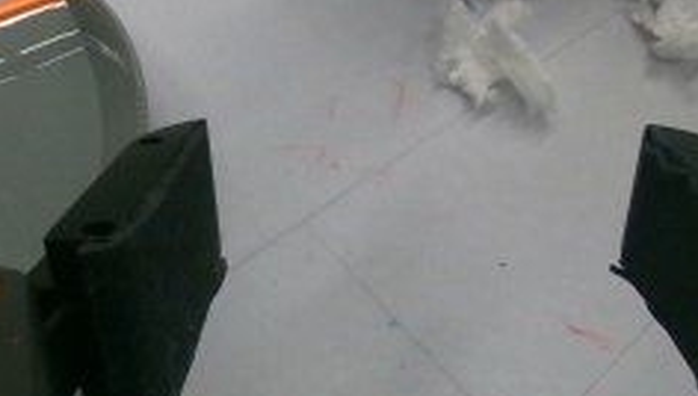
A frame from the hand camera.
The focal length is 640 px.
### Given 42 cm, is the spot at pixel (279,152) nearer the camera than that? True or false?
True

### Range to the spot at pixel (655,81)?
24.2 cm

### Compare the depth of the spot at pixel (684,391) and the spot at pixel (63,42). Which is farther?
The spot at pixel (63,42)

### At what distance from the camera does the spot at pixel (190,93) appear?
22.6 cm

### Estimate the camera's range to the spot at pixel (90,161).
20.5 cm

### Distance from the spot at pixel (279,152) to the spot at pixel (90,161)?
5.8 cm

